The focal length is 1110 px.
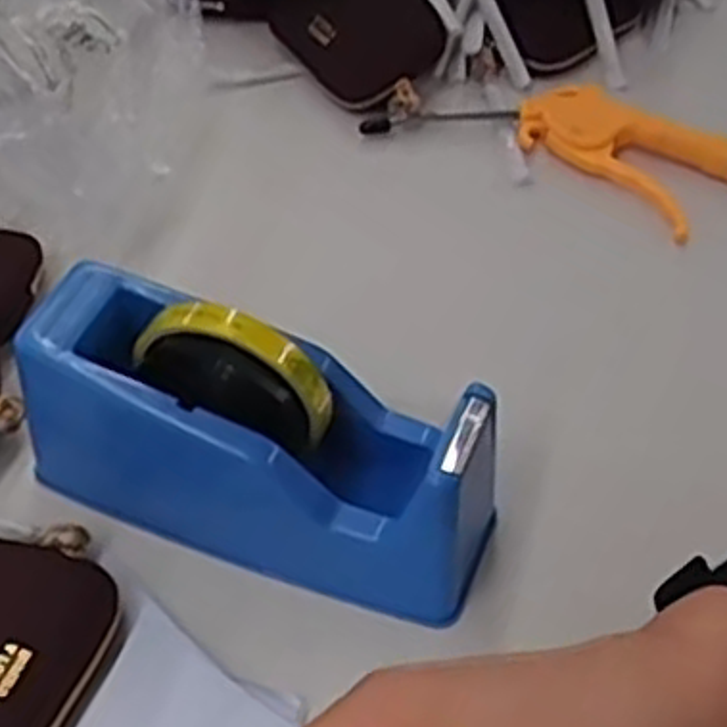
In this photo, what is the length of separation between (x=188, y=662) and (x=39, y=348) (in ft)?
0.468

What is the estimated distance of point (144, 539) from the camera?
50.6cm

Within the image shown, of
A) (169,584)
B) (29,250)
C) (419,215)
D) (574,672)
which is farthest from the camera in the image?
(419,215)

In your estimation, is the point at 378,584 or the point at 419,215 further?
the point at 419,215

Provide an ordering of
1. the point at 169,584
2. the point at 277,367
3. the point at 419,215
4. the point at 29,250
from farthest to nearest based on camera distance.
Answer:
the point at 419,215, the point at 29,250, the point at 169,584, the point at 277,367

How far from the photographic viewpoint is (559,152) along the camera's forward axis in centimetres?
67.8

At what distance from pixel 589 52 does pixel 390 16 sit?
0.136 metres

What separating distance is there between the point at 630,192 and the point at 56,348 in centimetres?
36.2

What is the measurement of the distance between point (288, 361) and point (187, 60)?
1.064ft

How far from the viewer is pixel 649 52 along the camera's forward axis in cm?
77.1

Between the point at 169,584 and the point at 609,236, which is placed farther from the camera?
the point at 609,236

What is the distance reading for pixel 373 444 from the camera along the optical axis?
1.598 ft

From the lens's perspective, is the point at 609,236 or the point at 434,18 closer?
the point at 609,236

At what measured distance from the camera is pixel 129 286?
49.0cm

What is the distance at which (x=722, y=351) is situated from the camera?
0.641m

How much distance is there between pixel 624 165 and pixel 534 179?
5.5 cm

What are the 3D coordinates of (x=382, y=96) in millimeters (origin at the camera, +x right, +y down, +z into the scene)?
(13, -165, 699)

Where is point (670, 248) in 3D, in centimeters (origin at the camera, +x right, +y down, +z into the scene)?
(17.7, -6.6, 63.3)

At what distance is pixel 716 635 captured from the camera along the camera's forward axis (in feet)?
0.925

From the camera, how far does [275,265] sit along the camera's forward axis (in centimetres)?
71.7

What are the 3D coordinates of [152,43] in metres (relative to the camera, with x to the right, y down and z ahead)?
(-0.128, -0.196, 0.702)

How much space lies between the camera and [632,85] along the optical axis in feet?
2.403

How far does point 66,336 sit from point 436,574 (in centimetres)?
18.1
